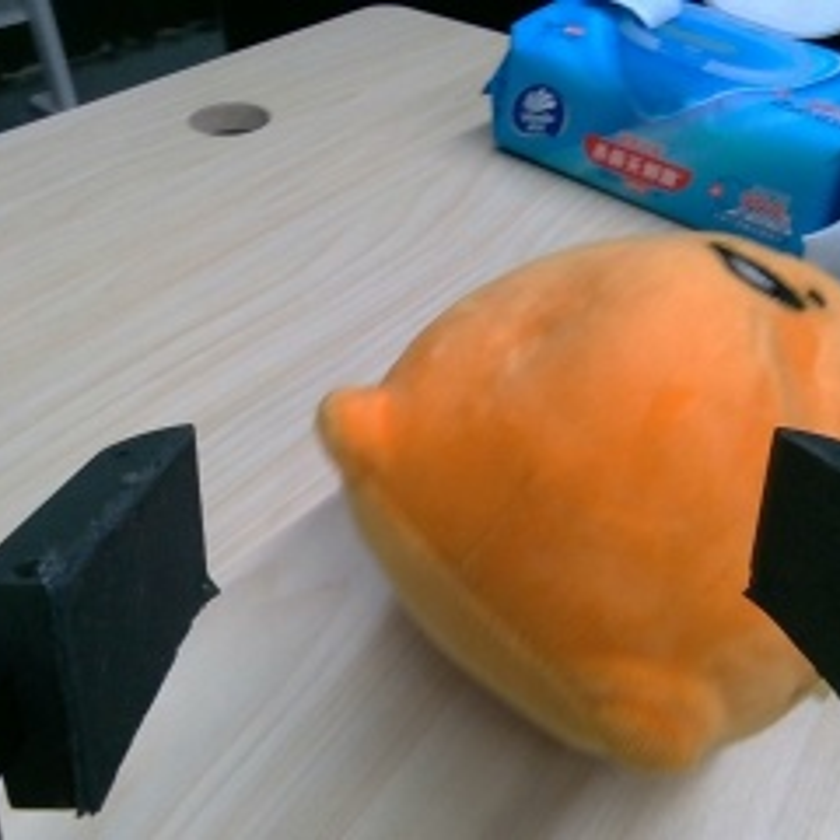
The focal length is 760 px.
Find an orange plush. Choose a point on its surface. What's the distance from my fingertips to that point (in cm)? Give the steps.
Where the fingertips would meet: pixel (477, 471), depth ≈ 11.4 cm
Orange plush: pixel (551, 453), depth ≈ 14.8 cm
Ahead = object depth − fingertip depth = 14.8 − 11.4 = 3.4 cm
Right of the fingertips ≈ 1.7 cm
Down from the fingertips ≈ -0.1 cm
Distance = √(ahead² + right² + down²) = √(3.4² + 1.7² + (-0.1)²) = 3.8 cm
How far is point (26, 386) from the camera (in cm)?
29.2
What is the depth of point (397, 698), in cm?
20.8
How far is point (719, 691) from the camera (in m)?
0.142
